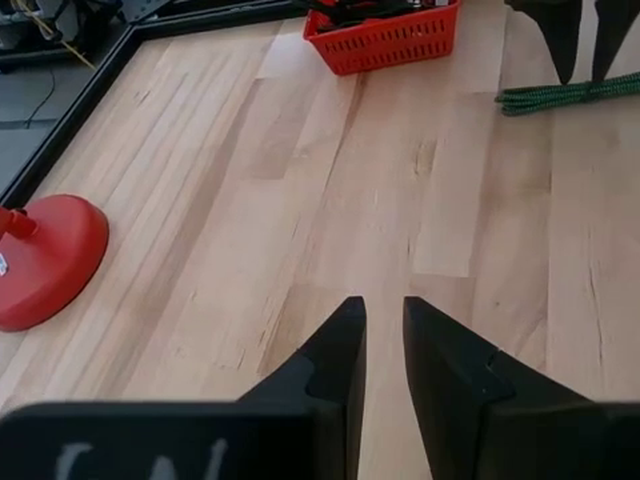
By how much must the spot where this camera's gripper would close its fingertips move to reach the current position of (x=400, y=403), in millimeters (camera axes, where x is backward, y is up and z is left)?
(-161, -83, -34)

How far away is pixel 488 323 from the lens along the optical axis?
0.276 metres

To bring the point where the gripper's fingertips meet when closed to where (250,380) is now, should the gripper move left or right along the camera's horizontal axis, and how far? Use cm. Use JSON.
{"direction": "left", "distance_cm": 6.7}

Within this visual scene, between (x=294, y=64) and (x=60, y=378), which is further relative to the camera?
(x=294, y=64)

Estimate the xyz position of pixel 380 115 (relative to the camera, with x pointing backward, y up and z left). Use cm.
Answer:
(-41.7, 12.1, -5.9)

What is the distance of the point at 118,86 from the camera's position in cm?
62.9

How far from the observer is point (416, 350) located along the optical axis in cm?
9.1

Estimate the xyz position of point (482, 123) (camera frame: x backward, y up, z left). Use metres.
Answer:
(-0.368, 0.102, -0.141)

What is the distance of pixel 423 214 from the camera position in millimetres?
339

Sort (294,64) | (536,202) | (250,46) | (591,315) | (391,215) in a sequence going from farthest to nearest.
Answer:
(250,46)
(294,64)
(391,215)
(536,202)
(591,315)

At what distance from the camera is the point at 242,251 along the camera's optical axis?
1.256 ft

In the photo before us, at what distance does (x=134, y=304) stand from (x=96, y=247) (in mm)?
87

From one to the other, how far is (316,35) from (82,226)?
29.9 centimetres

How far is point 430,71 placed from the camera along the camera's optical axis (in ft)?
1.398

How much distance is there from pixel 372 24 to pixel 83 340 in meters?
0.390

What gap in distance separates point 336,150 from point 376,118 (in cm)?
5.1

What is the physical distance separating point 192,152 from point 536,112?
34.8 cm

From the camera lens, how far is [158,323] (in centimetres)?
37.2

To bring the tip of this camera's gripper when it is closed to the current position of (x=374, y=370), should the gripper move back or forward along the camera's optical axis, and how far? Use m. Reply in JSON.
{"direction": "forward", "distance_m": 0.178}

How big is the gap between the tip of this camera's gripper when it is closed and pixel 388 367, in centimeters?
18.9

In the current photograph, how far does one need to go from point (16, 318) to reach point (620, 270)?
0.497 metres

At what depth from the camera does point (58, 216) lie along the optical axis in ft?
1.501

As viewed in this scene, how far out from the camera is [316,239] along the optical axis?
1.188ft

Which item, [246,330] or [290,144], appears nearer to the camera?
[246,330]

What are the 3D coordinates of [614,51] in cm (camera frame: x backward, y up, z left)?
(-30.5, 14.0, -21.8)

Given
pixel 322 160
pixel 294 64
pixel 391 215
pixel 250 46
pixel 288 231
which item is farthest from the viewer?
pixel 250 46

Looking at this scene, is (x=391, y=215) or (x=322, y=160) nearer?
(x=391, y=215)
